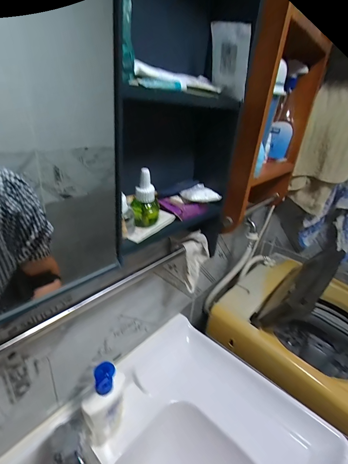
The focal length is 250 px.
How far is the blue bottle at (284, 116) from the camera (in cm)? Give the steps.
Endpoints: (297, 76), (272, 160)
Real size: about 22.4 cm
Size in the image = sqrt((297 - 272)^2 + (160 - 76)^2) = 88 px
Depth = focal length * real size / size in the image = 250 * 22.4 / 88 = 63.6 cm
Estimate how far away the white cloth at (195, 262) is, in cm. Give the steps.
Endpoints: (190, 233), (194, 292)
Real size: about 13.5 cm
Size in the image = sqrt((194 - 190)^2 + (292 - 233)^2) = 59 px
Depth = focal length * real size / size in the image = 250 * 13.5 / 59 = 57.2 cm
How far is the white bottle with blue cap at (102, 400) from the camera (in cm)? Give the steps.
Endpoints: (106, 361), (98, 446)
Real size: about 16.4 cm
Size in the image = sqrt((106 - 98)^2 + (446 - 361)^2) = 85 px
Depth = focal length * real size / size in the image = 250 * 16.4 / 85 = 48.2 cm
